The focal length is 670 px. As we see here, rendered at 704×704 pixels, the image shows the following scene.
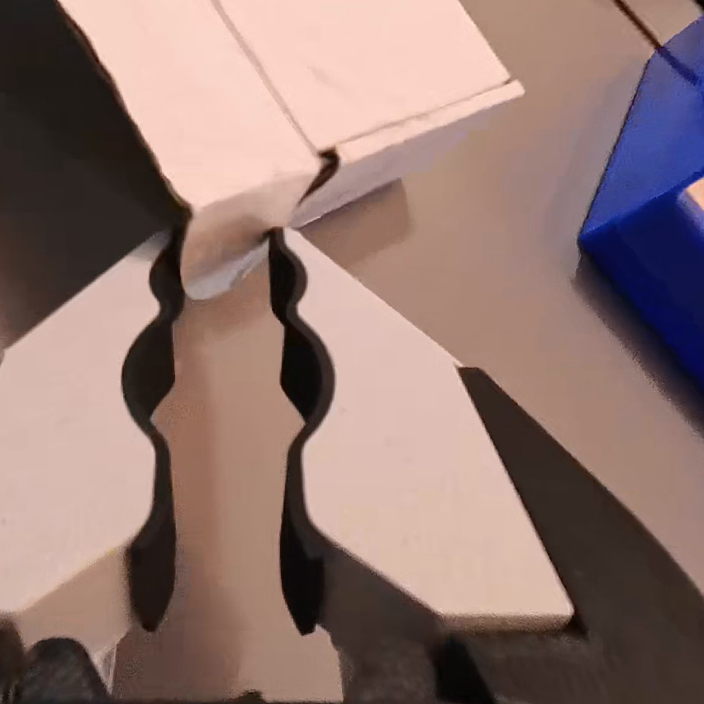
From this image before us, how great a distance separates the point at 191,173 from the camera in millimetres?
116

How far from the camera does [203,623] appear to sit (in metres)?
0.15

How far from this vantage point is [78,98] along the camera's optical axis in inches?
6.77

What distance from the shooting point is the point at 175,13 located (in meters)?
0.13

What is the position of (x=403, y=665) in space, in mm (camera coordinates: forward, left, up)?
(63, -3, -27)

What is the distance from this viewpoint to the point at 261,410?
18.2 cm

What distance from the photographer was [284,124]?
138 mm

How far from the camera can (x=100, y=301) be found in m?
0.10

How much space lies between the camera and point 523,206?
0.32 m

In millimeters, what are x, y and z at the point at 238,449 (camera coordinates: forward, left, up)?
(173, 33, -24)

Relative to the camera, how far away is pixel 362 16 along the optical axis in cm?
17.6

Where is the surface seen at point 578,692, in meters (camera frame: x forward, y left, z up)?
(0.065, -0.018, -0.028)
